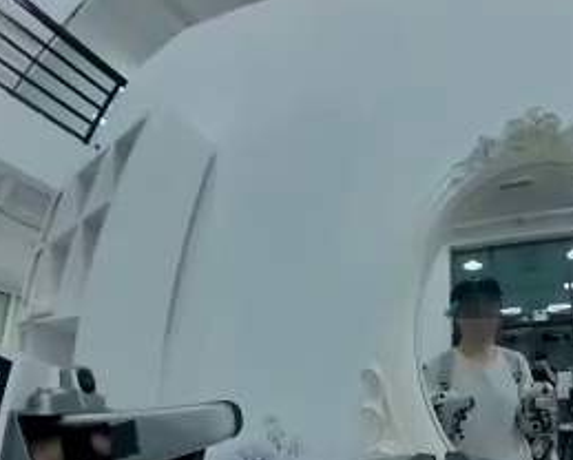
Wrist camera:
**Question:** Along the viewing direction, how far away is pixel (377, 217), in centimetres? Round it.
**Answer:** Around 66 centimetres.

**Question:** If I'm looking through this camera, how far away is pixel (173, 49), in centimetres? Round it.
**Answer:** Roughly 252 centimetres from the viewpoint.

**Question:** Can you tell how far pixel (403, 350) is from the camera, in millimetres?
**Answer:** 476 millimetres.

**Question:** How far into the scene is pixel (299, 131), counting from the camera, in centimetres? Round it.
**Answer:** I'd estimate 97 centimetres.

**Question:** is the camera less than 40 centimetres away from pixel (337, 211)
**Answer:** no

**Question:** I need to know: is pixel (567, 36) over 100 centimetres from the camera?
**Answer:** no

